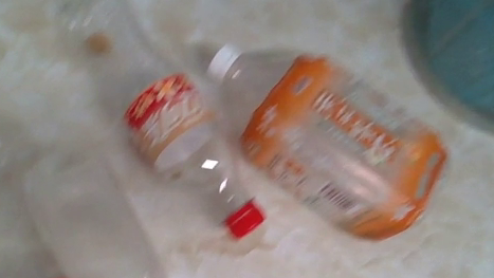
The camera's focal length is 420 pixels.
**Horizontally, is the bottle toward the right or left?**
right

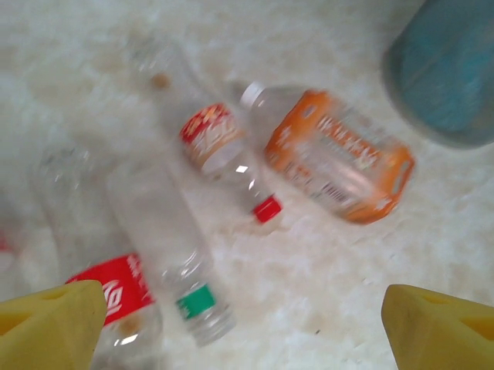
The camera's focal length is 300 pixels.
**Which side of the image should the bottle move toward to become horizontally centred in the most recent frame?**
left

